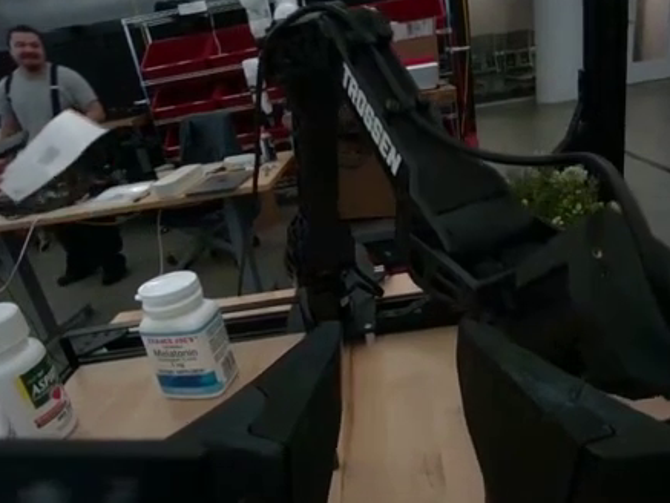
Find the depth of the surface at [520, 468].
Approx. 0.07 m
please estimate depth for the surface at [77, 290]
Approx. 3.42 m
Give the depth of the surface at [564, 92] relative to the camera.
Approx. 5.21 m
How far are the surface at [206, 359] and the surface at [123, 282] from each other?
Approx. 3.34 m
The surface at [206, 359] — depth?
Approx. 0.34 m
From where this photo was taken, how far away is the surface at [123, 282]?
Approx. 3.40 m
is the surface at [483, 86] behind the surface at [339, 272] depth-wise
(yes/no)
Yes
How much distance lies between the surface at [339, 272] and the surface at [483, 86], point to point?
Approx. 5.32 m
